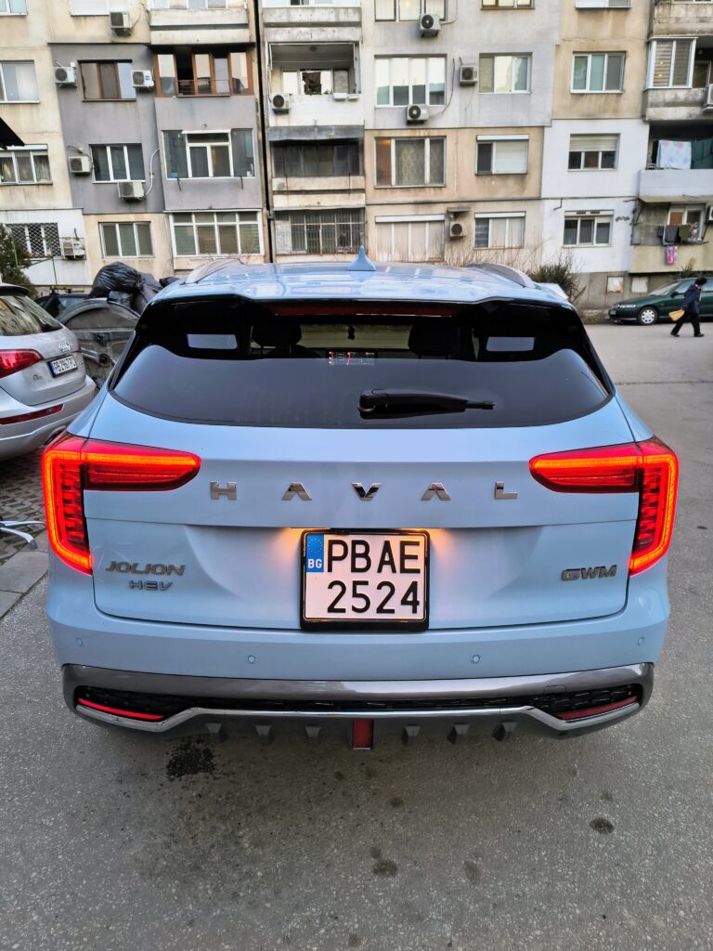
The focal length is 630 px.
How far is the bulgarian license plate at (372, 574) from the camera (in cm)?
146.0
